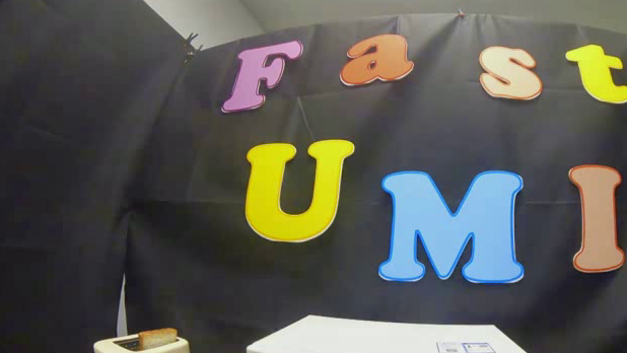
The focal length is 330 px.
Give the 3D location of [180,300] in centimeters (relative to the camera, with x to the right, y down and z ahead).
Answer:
(-41.4, 38.5, 86.3)

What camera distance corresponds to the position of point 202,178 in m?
0.980

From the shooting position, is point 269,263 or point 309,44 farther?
point 309,44

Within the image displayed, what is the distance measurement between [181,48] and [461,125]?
1187 millimetres

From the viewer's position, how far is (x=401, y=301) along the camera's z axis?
667mm

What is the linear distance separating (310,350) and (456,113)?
0.716 metres

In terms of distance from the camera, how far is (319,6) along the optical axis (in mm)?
2132

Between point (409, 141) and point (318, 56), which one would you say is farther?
point (318, 56)

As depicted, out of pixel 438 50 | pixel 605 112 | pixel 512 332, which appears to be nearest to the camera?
pixel 512 332

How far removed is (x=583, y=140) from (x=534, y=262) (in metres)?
0.397

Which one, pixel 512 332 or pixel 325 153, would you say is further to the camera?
pixel 325 153

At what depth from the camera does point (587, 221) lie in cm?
56.3

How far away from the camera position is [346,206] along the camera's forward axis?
79.8 centimetres

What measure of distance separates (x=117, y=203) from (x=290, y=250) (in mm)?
641

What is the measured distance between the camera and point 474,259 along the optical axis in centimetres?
64.0

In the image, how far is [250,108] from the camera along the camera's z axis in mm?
1036

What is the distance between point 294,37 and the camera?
112.5 cm

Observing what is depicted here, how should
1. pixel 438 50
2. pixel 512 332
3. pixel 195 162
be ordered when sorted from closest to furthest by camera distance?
pixel 512 332 < pixel 438 50 < pixel 195 162

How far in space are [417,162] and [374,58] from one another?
43.1 cm

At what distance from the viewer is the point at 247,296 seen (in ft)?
2.625

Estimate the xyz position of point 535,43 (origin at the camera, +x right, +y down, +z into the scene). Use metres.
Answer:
(0.643, -0.533, 0.806)

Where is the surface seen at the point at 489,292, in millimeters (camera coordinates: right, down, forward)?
(374, 282, 598)

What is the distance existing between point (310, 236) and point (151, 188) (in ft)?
2.016
